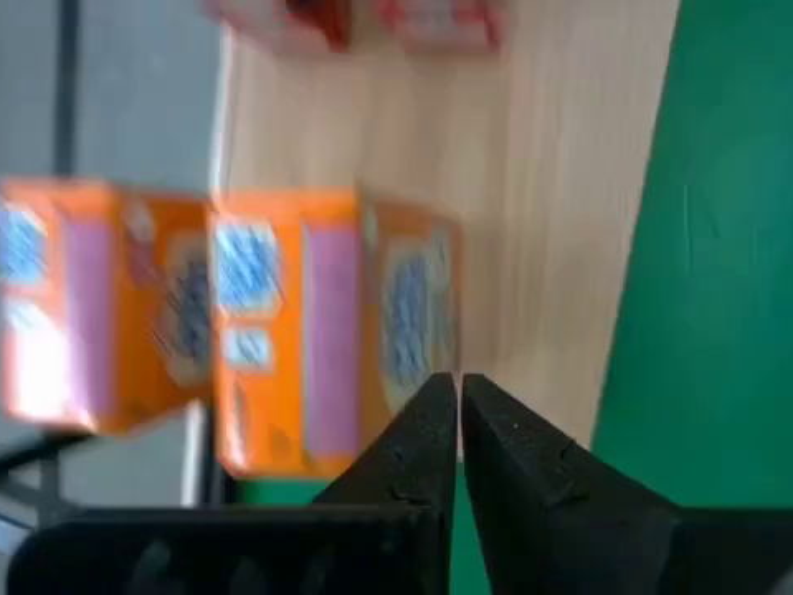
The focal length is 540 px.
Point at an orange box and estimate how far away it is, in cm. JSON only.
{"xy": [101, 242], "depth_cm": 14.3}
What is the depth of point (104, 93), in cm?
133.9
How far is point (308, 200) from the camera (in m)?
0.126
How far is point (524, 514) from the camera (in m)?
0.065
